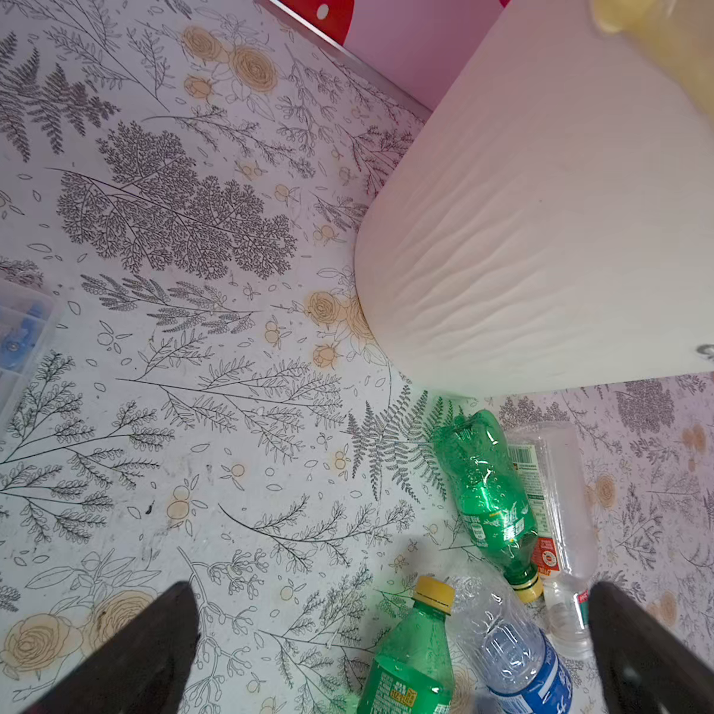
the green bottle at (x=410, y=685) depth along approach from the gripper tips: 91 mm
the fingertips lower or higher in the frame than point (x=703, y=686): Higher
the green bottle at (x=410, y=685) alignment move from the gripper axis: Right by 12 mm, down by 207 mm
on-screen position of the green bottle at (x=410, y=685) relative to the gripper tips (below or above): Below
